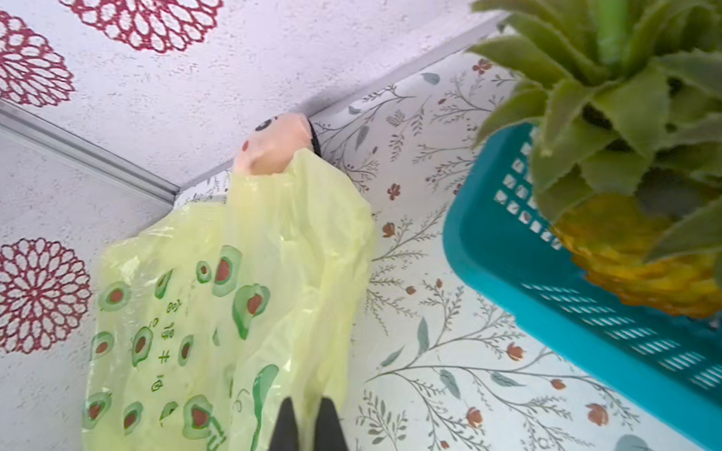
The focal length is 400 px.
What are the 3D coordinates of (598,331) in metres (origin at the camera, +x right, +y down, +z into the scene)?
(0.107, 0.044, 0.206)

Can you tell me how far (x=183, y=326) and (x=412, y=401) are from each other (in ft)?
1.28

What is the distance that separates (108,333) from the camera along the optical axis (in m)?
0.65

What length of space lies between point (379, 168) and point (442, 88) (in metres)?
0.10

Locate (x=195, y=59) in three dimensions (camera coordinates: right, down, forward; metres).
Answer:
(-0.225, -0.210, 0.505)

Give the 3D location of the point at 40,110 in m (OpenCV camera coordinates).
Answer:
(-0.535, -0.179, 0.593)

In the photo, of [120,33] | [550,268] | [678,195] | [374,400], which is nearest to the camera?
[678,195]

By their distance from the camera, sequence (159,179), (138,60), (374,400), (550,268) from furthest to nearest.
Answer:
(159,179), (138,60), (374,400), (550,268)

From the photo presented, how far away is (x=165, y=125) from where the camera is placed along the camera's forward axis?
24.71 inches

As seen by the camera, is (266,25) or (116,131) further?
(116,131)

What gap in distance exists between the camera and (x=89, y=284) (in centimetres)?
66.9

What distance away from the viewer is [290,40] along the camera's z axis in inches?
19.11

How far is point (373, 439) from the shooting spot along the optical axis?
1.181 feet

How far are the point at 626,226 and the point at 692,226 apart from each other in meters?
0.07

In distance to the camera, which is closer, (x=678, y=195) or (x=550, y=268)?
(x=678, y=195)

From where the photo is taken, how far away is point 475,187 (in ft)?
0.85

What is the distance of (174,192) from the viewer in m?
0.81

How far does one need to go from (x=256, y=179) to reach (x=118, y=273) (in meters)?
0.40

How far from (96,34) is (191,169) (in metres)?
0.31

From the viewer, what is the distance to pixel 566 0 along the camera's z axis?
0.14 metres

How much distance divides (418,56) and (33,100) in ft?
1.96

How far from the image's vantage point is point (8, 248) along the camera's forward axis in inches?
22.67

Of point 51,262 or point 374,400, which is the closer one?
point 374,400
